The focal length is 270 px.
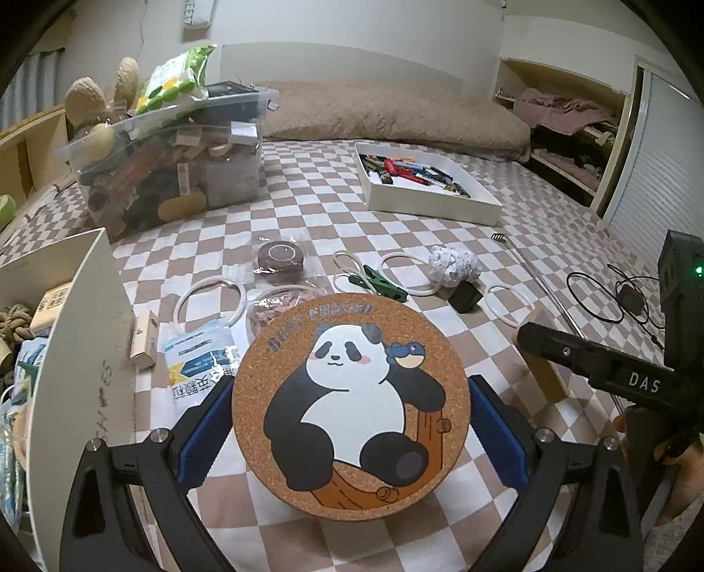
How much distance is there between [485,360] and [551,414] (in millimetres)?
93

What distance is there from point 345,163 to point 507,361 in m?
0.574

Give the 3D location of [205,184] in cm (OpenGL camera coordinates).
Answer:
(-23.9, 19.6, -37.4)

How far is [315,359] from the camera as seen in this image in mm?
98

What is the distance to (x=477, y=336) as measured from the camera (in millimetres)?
258

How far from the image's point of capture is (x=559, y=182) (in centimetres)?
89.0

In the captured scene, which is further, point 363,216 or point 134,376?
point 363,216

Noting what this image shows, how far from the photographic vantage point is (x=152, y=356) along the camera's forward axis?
18.7 cm

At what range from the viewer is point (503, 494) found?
139mm

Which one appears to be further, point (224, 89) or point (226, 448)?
point (224, 89)

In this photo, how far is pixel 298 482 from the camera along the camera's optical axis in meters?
0.075

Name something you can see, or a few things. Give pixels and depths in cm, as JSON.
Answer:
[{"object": "checked cover", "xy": [307, 207], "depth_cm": 42.1}, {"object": "round cork coaster", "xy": [347, 395], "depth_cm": 9.2}]

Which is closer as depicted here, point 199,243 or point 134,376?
point 134,376

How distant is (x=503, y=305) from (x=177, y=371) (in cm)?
35.6

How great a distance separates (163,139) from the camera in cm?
27.4

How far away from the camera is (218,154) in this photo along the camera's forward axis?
348mm

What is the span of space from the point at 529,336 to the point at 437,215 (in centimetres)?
36.1

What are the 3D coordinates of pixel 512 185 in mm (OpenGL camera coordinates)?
(549, 390, -727)
